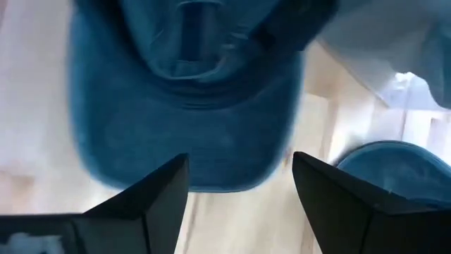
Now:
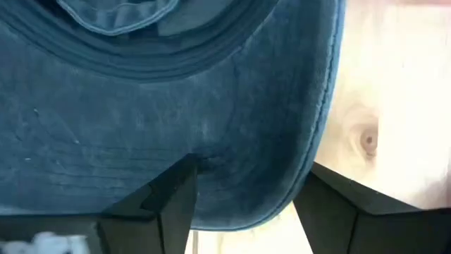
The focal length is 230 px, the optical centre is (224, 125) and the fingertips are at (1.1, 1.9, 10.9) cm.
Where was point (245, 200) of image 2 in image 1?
[247, 176]
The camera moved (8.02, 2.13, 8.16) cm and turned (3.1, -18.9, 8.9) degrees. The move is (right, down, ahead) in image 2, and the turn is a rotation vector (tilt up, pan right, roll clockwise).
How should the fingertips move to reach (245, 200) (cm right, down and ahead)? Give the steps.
Same point in image 1: (247, 176)
Lens distortion: small
Without the rotation = (247, 176) rotated by (-3.1, 18.9, -8.9) degrees = (340, 184)
Parallax in x = 340 − 245 = 95 px
Pixels from centre = 340 − 224 = 116 px
Depth = (focal length × move right − pixels from centre × move ahead) ÷ parallax = (230 × 8.02 − 116 × 8.16) ÷ 95 = (1844.6 − 946.56) ÷ 95 = 898.04 ÷ 95 = 9.5 cm
Right of the camera = (x − centre x) × depth ÷ focal length = (245 − 224) × 9.5 ÷ 230 = 0.9 cm
Down from the camera = (y − centre y) × depth ÷ focal length = (200 − 125) × 9.5 ÷ 230 = 3.1 cm
From the fingertips = (right, down, depth) − fingertips = (0.9, 3.1, 9.5) − (1.1, 1.9, 10.9) = (-0.2, 1.2, -1.4) cm
If I closed now, would that point be between the fingertips? yes
